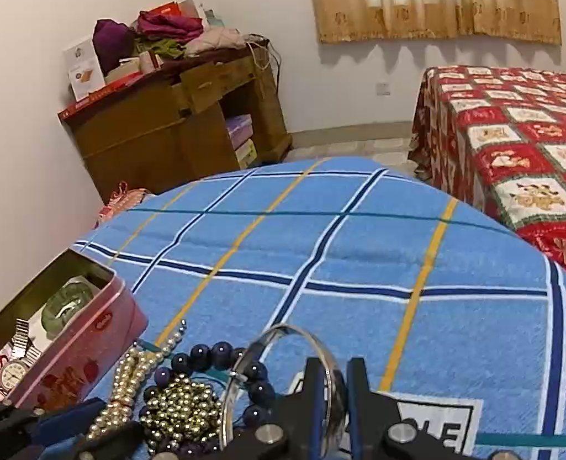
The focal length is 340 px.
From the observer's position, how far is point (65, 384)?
18.4 cm

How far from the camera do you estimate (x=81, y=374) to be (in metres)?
0.195

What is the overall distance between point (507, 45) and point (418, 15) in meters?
0.590

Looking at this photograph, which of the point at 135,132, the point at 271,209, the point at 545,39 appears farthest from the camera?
the point at 545,39

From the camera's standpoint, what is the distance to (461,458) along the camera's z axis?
0.058 metres

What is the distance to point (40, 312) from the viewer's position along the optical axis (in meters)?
0.285

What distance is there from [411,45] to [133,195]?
1735 mm

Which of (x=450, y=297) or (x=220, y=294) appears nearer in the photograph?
(x=450, y=297)

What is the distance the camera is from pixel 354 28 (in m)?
1.739

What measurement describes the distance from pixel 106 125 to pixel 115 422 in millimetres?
1340

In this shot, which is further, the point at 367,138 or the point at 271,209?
the point at 367,138

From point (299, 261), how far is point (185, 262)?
11.0 cm

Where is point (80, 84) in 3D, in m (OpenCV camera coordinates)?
(-0.850, -0.629, 1.134)

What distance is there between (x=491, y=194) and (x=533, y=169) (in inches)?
2.52

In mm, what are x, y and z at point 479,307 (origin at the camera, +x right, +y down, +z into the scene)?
(98, 37, 147)

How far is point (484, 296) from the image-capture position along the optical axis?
0.150 meters

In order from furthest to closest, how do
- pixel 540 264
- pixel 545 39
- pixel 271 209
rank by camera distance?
pixel 545 39, pixel 271 209, pixel 540 264

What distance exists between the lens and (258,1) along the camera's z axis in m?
1.801

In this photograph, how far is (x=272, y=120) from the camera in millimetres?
2006

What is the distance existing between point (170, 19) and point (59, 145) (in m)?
0.750

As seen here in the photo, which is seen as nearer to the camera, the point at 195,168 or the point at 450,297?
the point at 450,297

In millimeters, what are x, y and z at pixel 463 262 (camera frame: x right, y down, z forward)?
(107, 17, 181)

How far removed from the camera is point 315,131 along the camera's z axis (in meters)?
2.260
